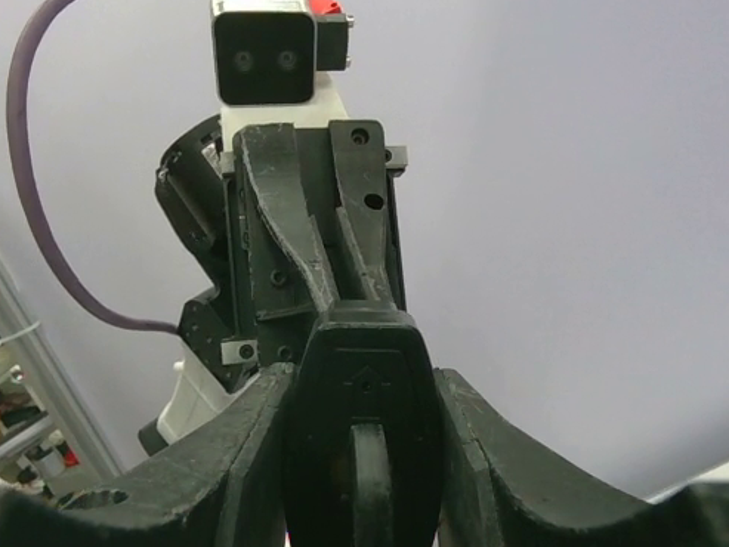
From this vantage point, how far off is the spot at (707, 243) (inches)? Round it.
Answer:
32
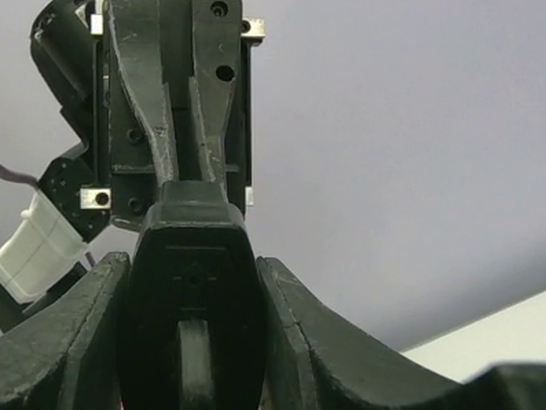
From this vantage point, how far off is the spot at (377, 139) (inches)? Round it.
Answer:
32
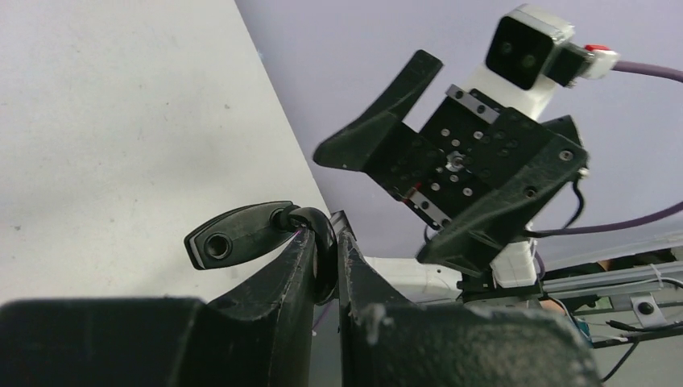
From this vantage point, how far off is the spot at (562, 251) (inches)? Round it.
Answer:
31
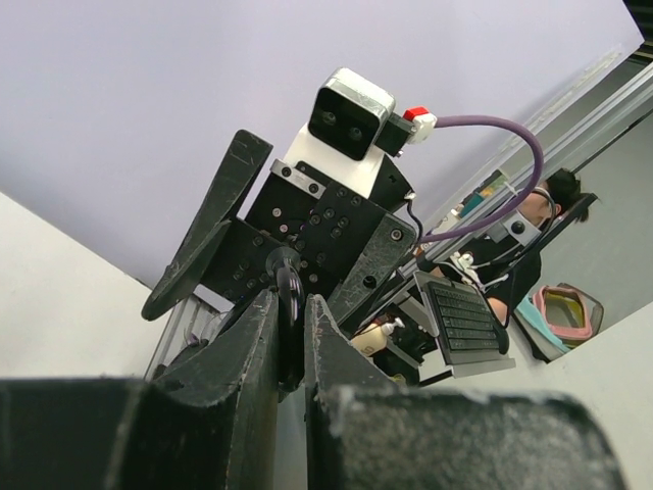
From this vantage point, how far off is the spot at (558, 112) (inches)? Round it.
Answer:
33
